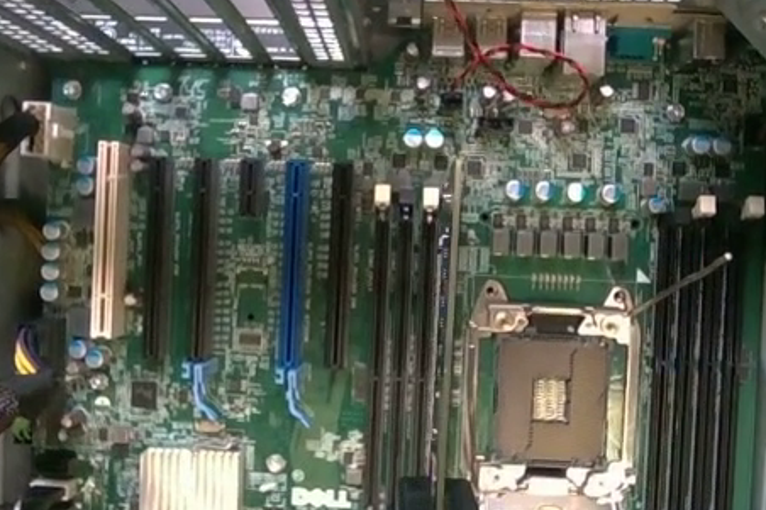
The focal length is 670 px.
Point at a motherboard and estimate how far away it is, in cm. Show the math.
Position in the image: (333, 285)
Edge pixels: (67, 348), (757, 305)
Apparent size = √((757 − 67)² + (348 − 305)²) = 691 px
Actual size ≈ 30.7 cm
Distance from the camera = focal length × actual size / apparent size = 670 × 30.7 / 691 = 29.8 cm
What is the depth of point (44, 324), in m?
0.29
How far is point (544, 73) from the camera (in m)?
0.29
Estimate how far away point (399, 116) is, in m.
0.30
